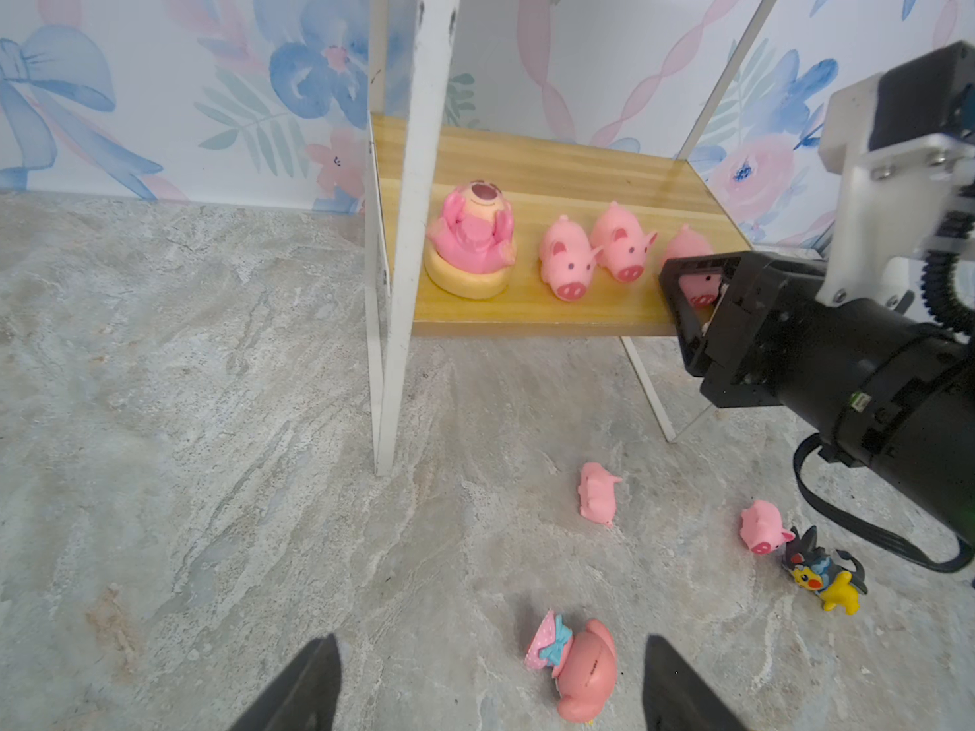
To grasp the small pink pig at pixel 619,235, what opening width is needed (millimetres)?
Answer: Around 40 mm.
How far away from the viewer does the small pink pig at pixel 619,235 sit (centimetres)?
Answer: Around 27.0 cm.
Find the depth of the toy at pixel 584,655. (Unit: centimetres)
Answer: Around 28.1 cm.
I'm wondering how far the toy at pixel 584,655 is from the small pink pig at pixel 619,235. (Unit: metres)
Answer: Around 0.247 m.
